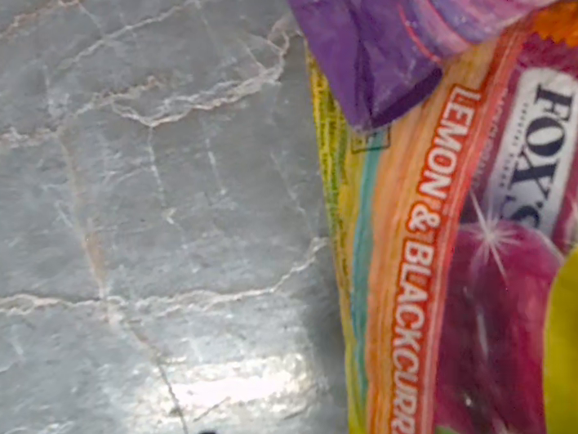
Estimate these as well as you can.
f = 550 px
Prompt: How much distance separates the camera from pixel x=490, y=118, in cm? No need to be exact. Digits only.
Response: 9

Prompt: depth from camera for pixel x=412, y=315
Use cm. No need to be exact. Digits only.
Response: 9

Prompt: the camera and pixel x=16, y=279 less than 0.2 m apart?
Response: yes

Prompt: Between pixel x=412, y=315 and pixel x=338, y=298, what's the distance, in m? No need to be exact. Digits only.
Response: 0.03

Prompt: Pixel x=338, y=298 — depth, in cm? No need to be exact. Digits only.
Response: 12

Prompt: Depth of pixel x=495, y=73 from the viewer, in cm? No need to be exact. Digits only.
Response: 9

